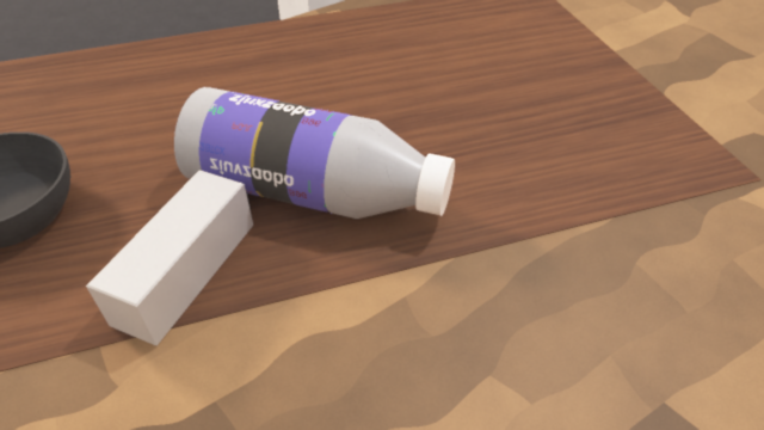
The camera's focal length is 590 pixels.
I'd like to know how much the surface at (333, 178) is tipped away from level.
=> 64°
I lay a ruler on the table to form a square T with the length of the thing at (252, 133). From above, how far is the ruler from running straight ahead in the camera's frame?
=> 18°
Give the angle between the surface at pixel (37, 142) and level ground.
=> 81°
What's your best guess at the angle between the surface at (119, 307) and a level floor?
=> 90°
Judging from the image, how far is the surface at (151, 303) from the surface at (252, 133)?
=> 0.099 m
